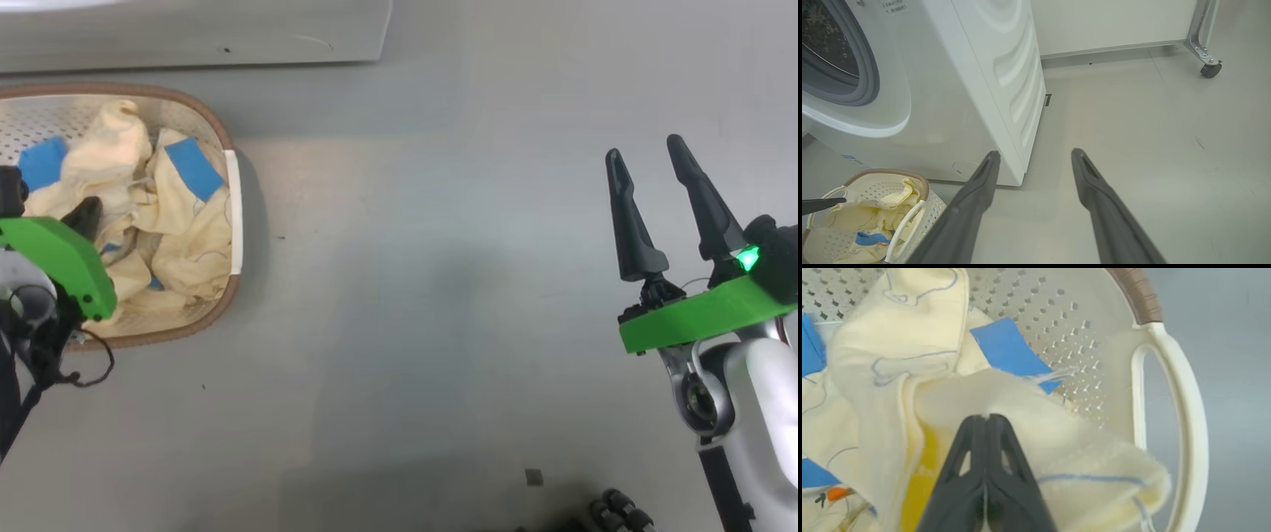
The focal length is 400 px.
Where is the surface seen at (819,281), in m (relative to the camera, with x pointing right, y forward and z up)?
(-0.134, 0.226, 0.072)

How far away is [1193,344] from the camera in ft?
1.28

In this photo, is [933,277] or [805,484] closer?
[933,277]

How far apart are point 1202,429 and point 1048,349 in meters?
0.12

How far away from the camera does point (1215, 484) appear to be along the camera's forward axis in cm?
38.6

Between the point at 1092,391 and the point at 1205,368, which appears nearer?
the point at 1092,391

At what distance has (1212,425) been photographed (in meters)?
0.39

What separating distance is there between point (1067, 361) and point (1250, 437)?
0.760 ft

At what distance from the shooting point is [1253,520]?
15.60 inches

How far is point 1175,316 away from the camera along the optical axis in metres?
0.39

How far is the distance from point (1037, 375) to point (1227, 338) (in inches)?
8.83

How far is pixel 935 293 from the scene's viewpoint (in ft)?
0.68

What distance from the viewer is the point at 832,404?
217 millimetres

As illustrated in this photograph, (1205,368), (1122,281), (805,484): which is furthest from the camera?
(1205,368)

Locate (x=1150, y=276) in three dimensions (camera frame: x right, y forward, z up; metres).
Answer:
(0.106, 0.381, 0.116)

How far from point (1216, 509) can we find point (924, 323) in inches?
12.47

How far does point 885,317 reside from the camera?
19.9 cm

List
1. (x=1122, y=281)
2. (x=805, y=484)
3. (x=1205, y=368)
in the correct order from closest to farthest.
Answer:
(x=1122, y=281) → (x=805, y=484) → (x=1205, y=368)

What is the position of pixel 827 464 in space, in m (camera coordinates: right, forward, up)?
(-0.118, 0.216, -0.038)

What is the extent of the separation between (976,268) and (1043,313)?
5.3 centimetres

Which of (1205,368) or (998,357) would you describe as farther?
(1205,368)

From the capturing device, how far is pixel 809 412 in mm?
228

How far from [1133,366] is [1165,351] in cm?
2.5
